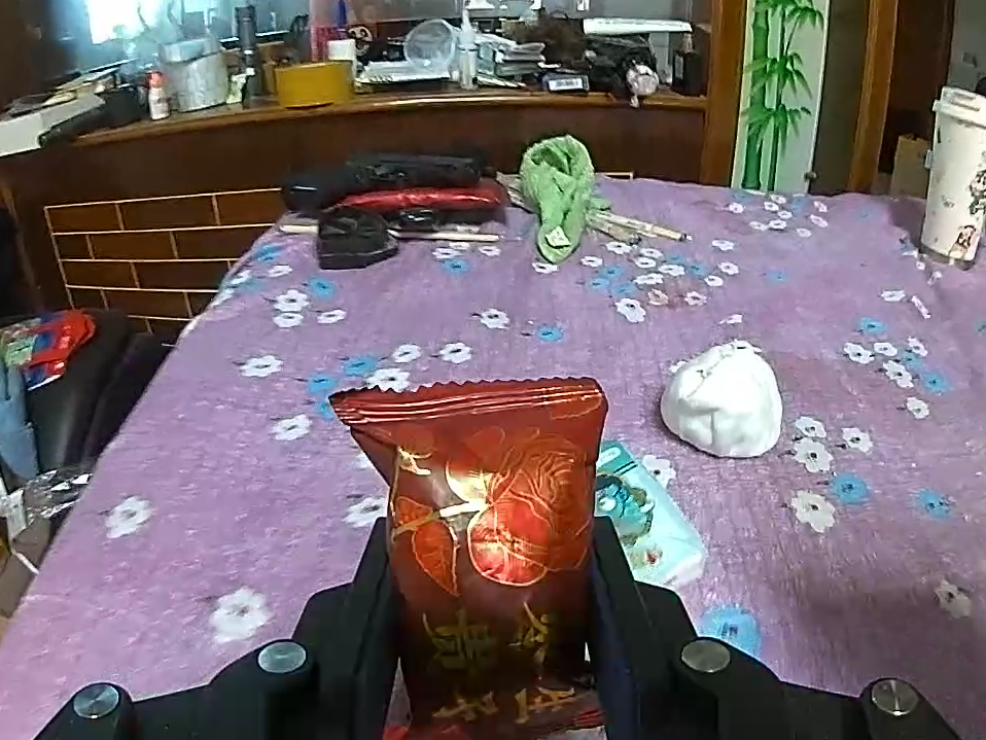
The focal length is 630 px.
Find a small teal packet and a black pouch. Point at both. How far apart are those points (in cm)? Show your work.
Small teal packet: at (648, 512), depth ≈ 25.2 cm
Black pouch: at (355, 239), depth ≈ 49.5 cm
Offset across the image ≈ 24.1 cm
Depth offset = 49.5 - 25.2 = 24.3 cm
Total distance = √(offset across the image² + depth offset²) = √(24.1² + 24.3²) = 34.2 cm
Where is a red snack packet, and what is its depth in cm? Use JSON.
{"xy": [489, 512], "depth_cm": 9.8}
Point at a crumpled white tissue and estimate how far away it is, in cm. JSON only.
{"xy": [723, 400], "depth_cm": 28.4}
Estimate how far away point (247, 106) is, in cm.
80.4
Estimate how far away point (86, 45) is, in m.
0.907
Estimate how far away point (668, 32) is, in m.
0.804
